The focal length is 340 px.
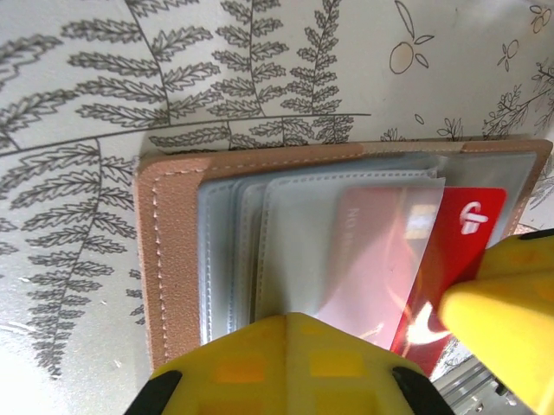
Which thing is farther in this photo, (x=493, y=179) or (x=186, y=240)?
(x=493, y=179)

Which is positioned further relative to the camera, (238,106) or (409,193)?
(409,193)

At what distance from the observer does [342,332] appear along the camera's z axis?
0.257 feet

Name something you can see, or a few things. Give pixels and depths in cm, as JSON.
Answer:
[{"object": "card holder", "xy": [173, 259], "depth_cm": 7.5}]

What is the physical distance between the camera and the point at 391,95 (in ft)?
0.301

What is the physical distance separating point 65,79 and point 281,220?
0.050 meters

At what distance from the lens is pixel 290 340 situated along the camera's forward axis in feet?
0.244

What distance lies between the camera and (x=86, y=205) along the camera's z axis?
0.064m

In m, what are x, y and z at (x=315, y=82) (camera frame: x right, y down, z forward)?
(0.008, -0.029, 0.078)

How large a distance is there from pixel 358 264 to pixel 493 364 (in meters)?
0.052

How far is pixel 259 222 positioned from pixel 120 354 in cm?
4.8

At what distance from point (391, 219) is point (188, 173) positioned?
0.197ft

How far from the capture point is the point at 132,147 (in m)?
0.063

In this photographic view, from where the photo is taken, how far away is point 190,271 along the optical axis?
7.8 cm

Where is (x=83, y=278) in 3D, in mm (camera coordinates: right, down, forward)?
(-41, 15, 70)

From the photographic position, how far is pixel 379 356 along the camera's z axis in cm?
6.6

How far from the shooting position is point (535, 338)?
90 mm
